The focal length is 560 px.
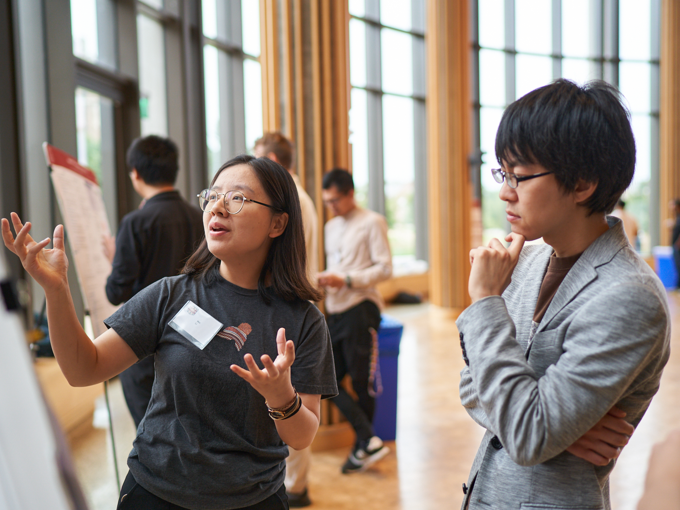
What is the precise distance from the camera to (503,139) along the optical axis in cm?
107

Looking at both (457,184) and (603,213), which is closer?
(603,213)

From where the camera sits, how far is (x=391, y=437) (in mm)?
3728

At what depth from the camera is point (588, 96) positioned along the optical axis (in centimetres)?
100

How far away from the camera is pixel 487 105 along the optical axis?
10885 mm

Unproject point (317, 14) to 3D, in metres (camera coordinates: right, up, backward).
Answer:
(-0.15, 1.61, -3.76)

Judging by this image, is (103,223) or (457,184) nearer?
(103,223)

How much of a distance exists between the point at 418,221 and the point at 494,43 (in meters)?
3.79

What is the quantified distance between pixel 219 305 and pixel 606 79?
1320 centimetres

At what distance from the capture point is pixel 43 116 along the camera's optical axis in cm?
352

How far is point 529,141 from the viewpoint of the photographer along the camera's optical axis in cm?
102

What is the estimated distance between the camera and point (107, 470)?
10.3 ft

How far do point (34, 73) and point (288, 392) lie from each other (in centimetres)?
324

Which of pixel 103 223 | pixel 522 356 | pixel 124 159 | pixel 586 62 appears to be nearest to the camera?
pixel 522 356

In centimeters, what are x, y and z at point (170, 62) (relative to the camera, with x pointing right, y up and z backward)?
(-153, 174, -507)

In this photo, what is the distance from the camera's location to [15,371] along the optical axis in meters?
0.47

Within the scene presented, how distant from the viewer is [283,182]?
4.64 feet

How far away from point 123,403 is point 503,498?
157 inches

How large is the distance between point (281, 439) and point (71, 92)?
3.18 m

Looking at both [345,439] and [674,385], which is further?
[674,385]

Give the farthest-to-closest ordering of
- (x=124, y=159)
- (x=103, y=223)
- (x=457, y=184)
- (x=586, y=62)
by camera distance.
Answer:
(x=586, y=62) > (x=457, y=184) > (x=124, y=159) > (x=103, y=223)

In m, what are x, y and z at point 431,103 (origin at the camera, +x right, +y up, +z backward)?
(1.43, 2.35, -8.73)

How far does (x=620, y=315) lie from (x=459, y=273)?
7.94m
